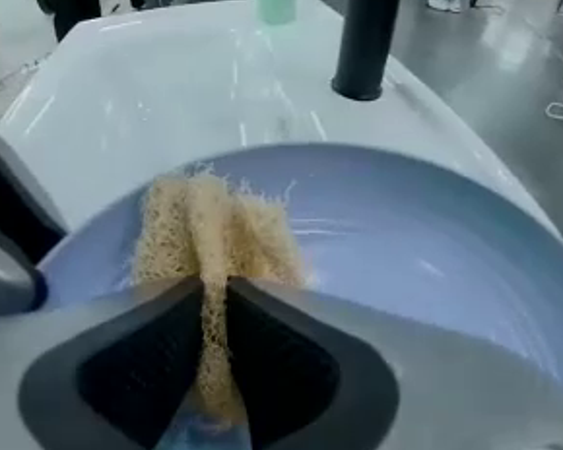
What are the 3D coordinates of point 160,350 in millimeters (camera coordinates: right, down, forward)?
(-35, 40, 87)

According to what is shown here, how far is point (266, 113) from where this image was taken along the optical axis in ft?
0.741

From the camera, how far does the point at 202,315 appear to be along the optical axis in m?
0.110

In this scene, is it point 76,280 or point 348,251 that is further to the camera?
point 348,251

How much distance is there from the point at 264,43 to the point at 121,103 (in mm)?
179

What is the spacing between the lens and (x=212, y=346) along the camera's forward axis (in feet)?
0.376

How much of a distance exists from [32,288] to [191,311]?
0.181ft

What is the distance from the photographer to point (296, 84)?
0.248m

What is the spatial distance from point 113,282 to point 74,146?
0.454 feet

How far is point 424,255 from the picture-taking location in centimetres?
14.1

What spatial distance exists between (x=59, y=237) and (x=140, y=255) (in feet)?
0.125

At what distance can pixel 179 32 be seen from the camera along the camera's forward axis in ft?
1.015

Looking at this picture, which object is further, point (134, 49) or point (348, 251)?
point (134, 49)

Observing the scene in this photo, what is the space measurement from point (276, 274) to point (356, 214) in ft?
0.167

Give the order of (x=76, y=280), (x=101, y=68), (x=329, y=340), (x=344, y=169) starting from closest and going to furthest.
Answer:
(x=329, y=340) → (x=76, y=280) → (x=344, y=169) → (x=101, y=68)

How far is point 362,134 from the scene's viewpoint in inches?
8.32

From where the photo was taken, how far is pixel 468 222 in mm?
136

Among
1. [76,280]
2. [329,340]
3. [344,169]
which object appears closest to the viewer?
[329,340]

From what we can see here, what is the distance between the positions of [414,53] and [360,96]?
1516 millimetres

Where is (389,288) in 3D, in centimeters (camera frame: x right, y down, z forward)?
(5.0, 3.0, 14.2)

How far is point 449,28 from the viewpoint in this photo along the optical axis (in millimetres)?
1586

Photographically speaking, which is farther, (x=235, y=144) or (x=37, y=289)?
(x=235, y=144)

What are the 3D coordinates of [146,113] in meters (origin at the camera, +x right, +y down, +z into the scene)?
(-0.114, -0.091, 0.217)
